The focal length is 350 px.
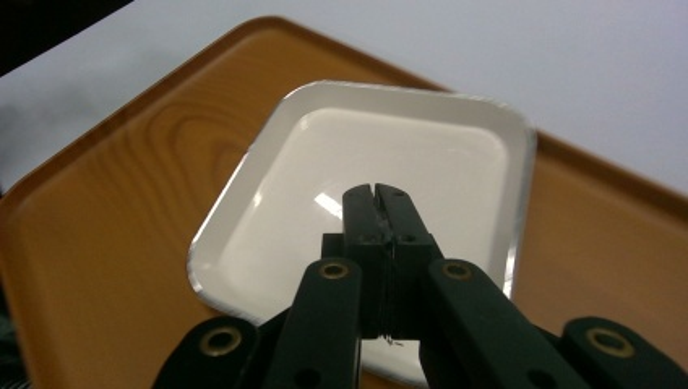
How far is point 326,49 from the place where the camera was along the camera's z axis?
0.907 ft

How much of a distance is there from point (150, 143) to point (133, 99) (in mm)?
48

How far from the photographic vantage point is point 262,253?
0.638 feet

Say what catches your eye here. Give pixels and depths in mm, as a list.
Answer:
- white dish (382, 153): 213 mm

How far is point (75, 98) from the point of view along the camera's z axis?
1.078ft

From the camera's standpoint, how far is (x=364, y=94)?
9.42 inches

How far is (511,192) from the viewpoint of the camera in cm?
18.1

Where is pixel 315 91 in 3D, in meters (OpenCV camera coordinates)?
(-0.019, -0.070, 0.242)

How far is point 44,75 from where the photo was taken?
0.364 meters

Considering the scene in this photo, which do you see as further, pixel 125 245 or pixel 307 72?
pixel 307 72

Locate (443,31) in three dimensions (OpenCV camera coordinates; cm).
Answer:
(7.7, -12.4, 26.8)

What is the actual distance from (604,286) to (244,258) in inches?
6.81

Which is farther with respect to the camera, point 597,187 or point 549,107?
point 549,107

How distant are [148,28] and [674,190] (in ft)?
1.477

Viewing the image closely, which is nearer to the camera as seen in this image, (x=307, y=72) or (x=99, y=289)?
(x=99, y=289)

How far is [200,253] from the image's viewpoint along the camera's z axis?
0.200m

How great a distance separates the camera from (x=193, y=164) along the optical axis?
0.800ft

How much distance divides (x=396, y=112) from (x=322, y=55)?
9.1 cm
